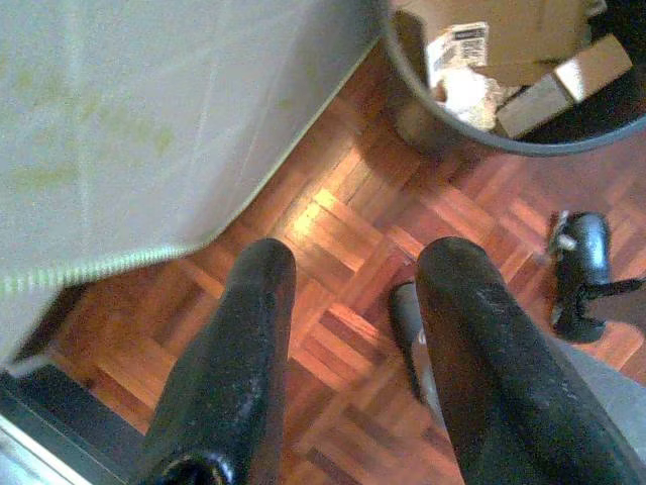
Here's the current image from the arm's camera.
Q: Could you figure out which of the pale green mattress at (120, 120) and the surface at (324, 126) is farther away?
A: the surface at (324, 126)
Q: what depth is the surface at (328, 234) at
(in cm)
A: It's 61.1 centimetres away.
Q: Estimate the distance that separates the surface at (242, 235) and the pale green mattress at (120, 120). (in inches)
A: Close to 16.2 inches.
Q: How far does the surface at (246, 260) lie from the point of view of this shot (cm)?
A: 9.0 centimetres, roughly.
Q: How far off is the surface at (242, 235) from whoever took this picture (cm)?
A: I'd estimate 61.4 centimetres.
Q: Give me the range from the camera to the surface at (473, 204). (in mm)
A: Its depth is about 599 millimetres.
